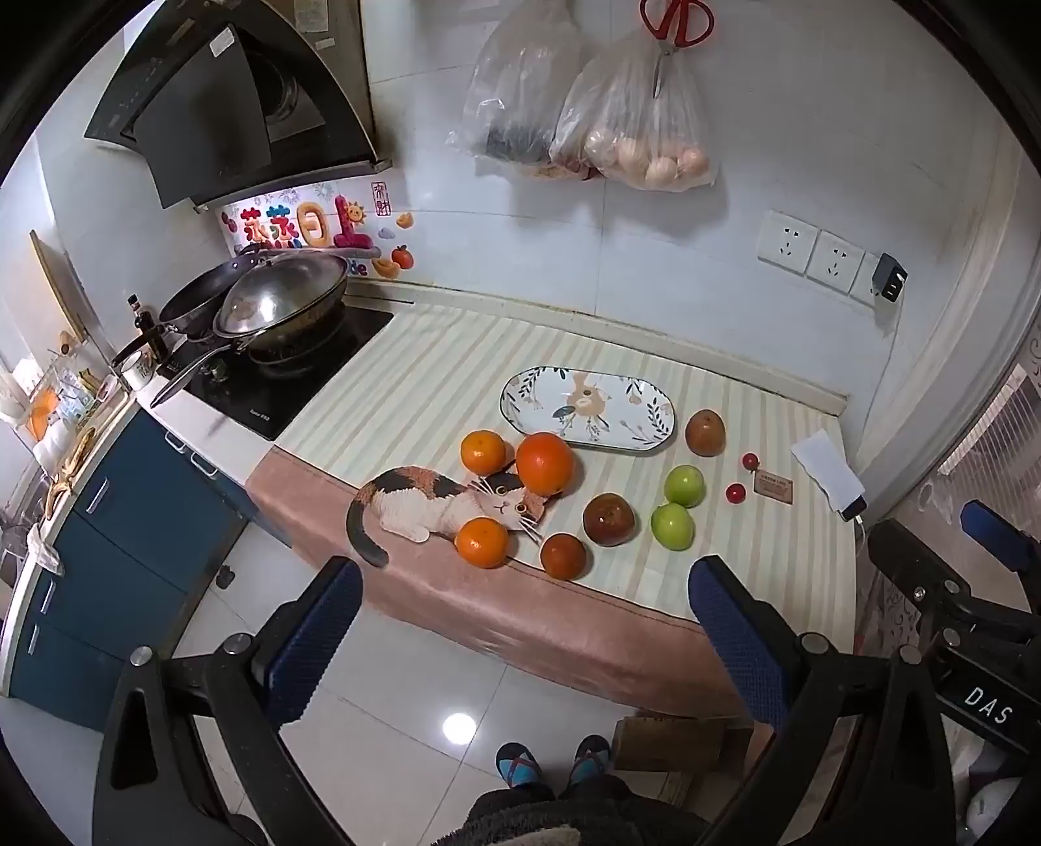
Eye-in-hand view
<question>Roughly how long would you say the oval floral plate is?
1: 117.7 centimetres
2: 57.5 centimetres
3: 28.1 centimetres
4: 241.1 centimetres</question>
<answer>3</answer>
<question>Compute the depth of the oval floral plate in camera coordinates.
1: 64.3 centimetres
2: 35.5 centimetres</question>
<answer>1</answer>
